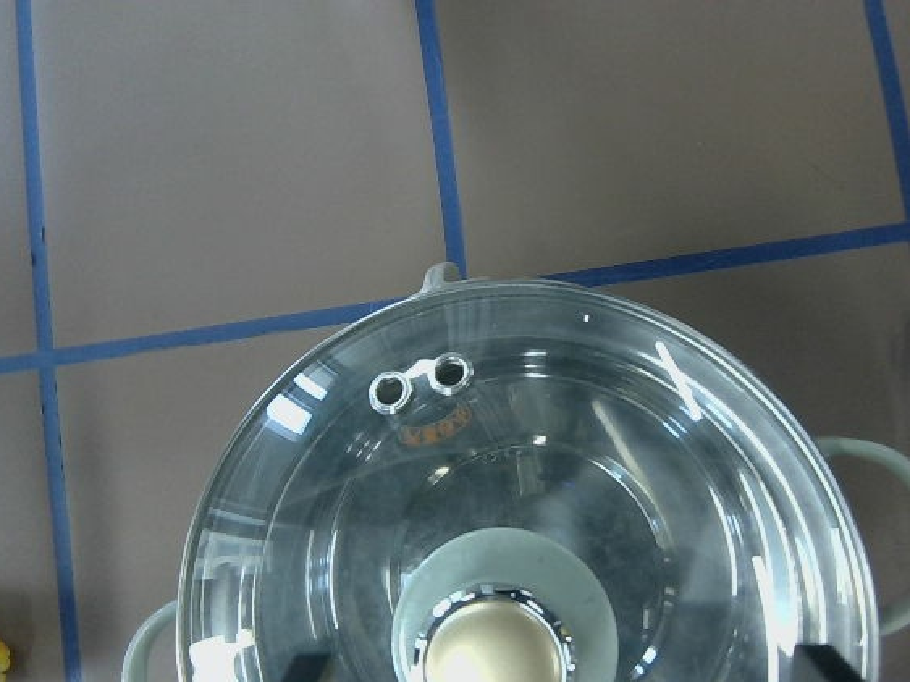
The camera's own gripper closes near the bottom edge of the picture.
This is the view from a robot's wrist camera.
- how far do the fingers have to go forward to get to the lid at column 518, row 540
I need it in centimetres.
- 7.0 centimetres forward.
